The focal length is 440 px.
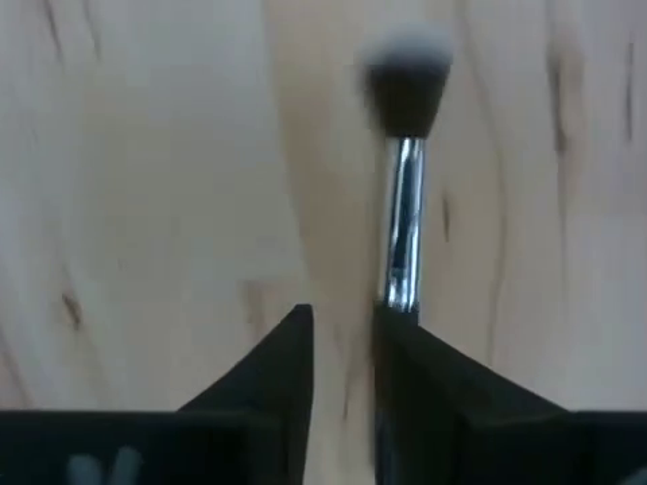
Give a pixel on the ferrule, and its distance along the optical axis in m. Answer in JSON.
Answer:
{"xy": [403, 275], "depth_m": 0.132}

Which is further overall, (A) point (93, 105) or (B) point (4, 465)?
(A) point (93, 105)

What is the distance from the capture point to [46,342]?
12.7cm

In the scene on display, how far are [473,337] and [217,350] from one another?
3.17 inches

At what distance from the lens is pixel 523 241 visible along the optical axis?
13.5cm

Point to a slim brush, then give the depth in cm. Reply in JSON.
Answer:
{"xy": [406, 190], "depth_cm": 12.7}

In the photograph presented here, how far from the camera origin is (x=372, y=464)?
148 mm

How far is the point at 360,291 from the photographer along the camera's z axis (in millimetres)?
134

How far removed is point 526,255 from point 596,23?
0.066 meters

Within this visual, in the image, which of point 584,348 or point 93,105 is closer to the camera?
point 93,105

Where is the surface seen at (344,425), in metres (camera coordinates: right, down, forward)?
(0.007, 0.060, 0.144)

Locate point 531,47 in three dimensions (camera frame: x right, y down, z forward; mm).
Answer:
(57, -53, 123)

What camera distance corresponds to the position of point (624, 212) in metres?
0.137

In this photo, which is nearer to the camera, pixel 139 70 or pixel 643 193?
pixel 139 70

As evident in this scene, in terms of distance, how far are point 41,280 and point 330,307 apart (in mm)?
86

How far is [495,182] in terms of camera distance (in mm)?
130

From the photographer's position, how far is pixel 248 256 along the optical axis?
0.419ft

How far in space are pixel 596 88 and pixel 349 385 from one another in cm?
11.4

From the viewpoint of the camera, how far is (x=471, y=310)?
13.9 centimetres
